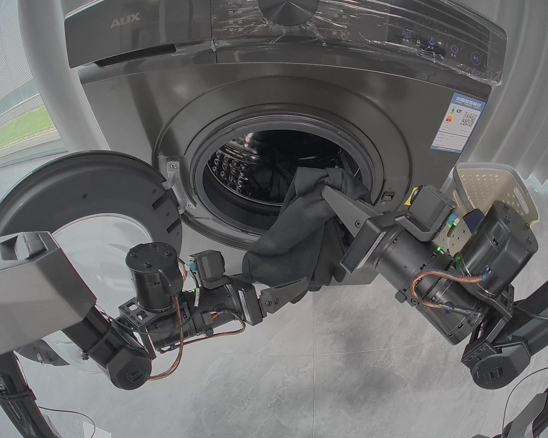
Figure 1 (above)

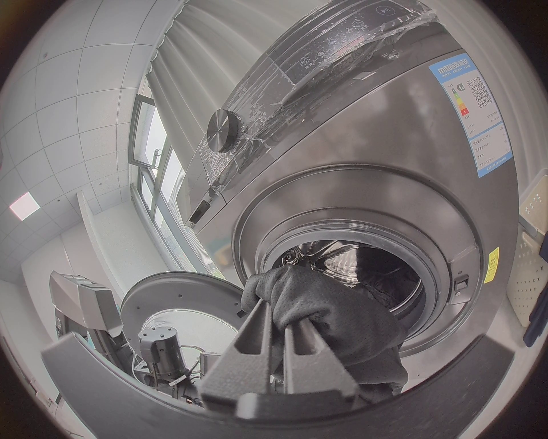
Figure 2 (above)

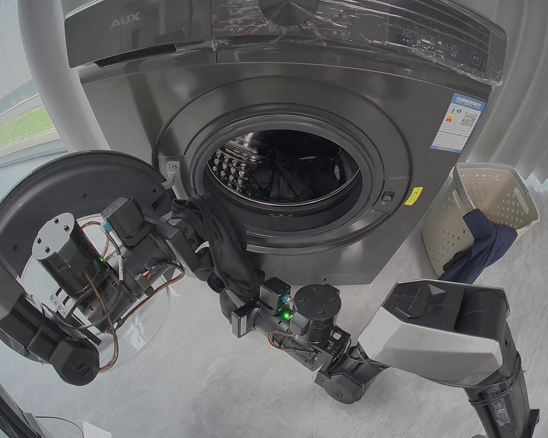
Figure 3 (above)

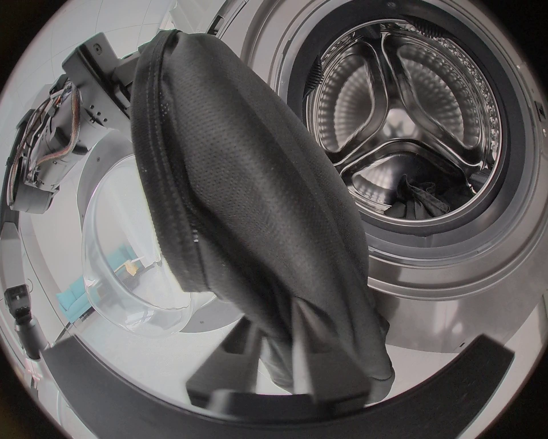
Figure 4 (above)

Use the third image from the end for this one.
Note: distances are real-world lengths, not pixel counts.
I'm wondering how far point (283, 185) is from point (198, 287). about 28.3 cm
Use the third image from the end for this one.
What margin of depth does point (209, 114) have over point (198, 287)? about 47.4 cm
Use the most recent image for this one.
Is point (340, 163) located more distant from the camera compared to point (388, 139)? yes
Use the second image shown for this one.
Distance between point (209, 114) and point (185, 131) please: about 29.9 cm
